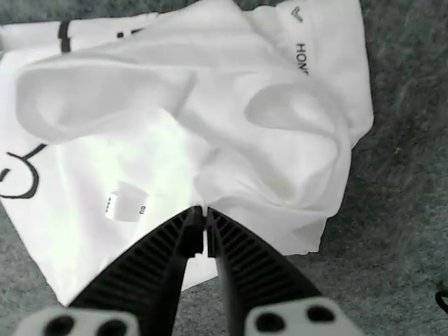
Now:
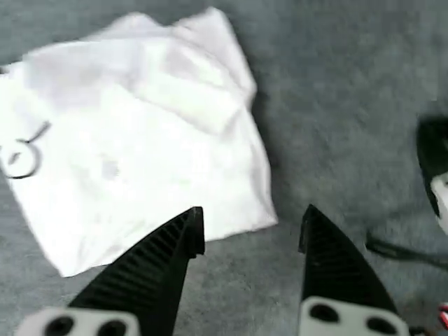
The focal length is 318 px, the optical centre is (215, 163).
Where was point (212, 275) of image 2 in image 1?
hidden
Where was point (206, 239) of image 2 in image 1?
hidden
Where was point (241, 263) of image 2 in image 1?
hidden
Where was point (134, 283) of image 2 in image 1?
on the gripper
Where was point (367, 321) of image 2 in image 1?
on the gripper
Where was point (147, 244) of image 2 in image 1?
on the gripper
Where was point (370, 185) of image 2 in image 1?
out of view
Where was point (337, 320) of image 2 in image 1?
on the gripper
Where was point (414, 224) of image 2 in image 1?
out of view
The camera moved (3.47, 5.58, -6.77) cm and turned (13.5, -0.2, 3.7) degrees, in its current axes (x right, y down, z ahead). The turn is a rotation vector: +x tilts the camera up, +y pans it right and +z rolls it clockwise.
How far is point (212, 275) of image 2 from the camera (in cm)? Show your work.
Match in image 1: hidden, so can't triangulate
Depth ~ 25.7 cm
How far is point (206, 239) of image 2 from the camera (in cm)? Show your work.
Match in image 1: hidden, so can't triangulate
Depth ~ 24.5 cm
